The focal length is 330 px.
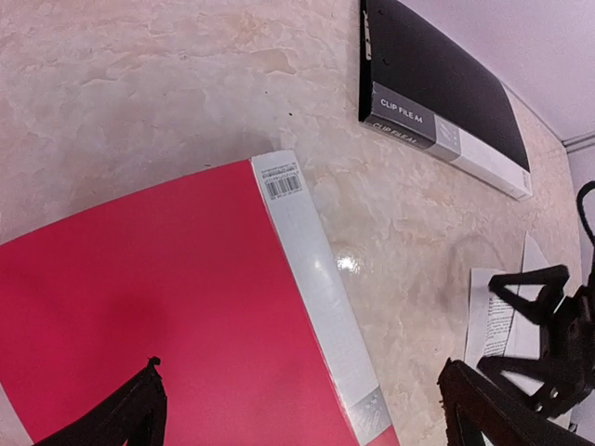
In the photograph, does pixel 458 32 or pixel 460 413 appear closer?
pixel 460 413

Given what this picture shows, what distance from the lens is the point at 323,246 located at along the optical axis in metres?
0.22

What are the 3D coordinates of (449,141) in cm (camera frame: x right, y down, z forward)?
(16.2, -9.0, 32.0)

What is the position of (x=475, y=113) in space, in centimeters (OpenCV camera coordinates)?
(22.7, -14.3, 36.3)

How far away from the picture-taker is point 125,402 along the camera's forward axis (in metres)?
0.07

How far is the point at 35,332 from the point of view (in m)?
0.14

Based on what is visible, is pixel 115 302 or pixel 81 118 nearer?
pixel 115 302

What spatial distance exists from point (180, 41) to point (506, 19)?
1.568 ft

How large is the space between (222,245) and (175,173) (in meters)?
0.07

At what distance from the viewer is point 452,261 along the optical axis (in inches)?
12.65

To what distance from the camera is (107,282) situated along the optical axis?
160 mm

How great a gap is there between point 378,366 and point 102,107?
0.973ft

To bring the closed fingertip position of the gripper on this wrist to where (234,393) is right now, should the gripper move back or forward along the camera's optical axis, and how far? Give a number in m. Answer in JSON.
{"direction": "forward", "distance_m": 0.084}

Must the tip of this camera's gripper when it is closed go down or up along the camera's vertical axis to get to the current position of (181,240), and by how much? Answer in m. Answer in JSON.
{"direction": "up", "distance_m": 0.042}

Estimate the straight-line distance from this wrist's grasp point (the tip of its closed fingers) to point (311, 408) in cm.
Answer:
12.6

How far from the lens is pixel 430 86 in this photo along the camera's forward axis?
12.93 inches

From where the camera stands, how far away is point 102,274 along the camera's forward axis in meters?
0.16

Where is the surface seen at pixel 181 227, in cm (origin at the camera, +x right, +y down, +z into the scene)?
(-6.7, 0.1, 18.2)

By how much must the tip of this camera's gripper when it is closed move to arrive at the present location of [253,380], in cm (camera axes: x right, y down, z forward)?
(-2.8, 4.3, 9.0)

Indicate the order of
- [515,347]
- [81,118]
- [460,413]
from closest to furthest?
[460,413] → [81,118] → [515,347]

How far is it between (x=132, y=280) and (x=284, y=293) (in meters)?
0.09

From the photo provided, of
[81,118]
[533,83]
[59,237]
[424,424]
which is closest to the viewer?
[59,237]

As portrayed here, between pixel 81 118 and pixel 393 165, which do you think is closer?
pixel 81 118

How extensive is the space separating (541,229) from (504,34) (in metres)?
0.33

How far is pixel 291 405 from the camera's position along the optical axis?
19.2 centimetres

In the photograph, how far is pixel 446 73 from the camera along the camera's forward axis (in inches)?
13.94
